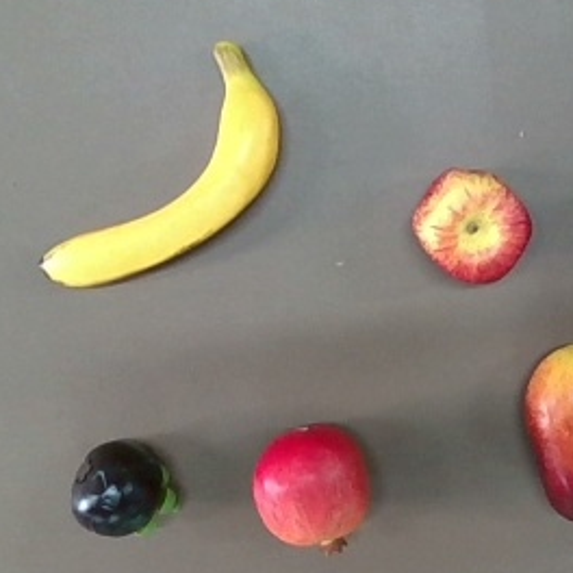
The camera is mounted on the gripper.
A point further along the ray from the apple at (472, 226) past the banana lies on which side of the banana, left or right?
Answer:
Left
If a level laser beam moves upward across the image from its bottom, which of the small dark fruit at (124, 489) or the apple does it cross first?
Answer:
The small dark fruit
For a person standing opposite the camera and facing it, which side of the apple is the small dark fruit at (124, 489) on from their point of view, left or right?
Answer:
Right
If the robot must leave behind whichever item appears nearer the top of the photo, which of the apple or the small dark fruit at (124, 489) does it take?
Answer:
The small dark fruit
